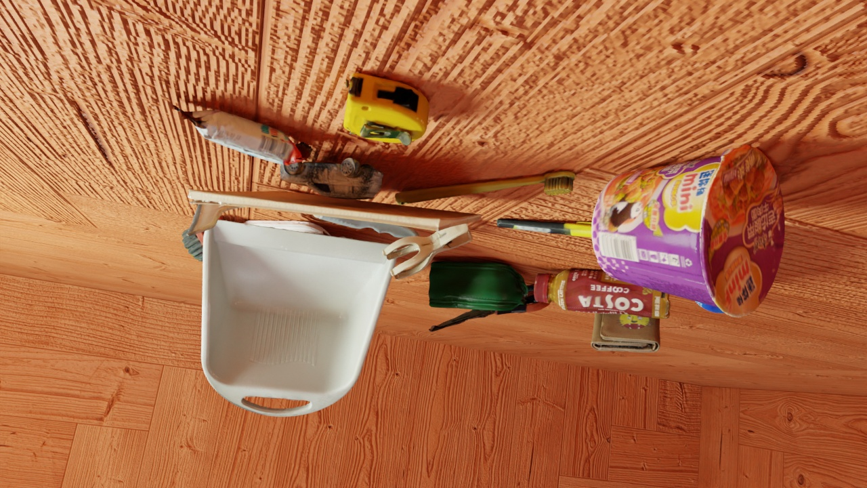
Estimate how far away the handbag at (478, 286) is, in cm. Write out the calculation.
Opposite edges: (429, 282), (528, 287)
Real span parallel to the image plane ≈ 14.5 cm
Apparent span = √((528 - 429)² + (287 - 282)²) = 99 px
Focal length ≈ 620 px
Depth = focal length · real span / apparent span = 620 · 14.5 / 99 = 90.8 cm
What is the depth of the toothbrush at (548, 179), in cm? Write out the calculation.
Opposite edges: (397, 193), (573, 181)
Real span parallel to the image plane ≈ 15.7 cm
Apparent span = √((573 - 397)² + (193 - 181)²) = 176 px
Depth = focal length · real span / apparent span = 620 · 15.7 / 176 = 55.3 cm
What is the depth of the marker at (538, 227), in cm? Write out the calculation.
Opposite edges: (496, 222), (591, 230)
Real span parallel to the image plane ≈ 9.8 cm
Apparent span = √((591 - 496)² + (230 - 222)²) = 95 px
Depth = focal length · real span / apparent span = 620 · 9.8 / 95 = 64.0 cm
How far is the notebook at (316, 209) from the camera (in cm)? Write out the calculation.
Opposite edges: (194, 216), (480, 216)
Real span parallel to the image plane ≈ 24.9 cm
Apparent span = 480 - 194 = 286 px
Depth = focal length · real span / apparent span = 620 · 24.9 / 286 = 54.0 cm
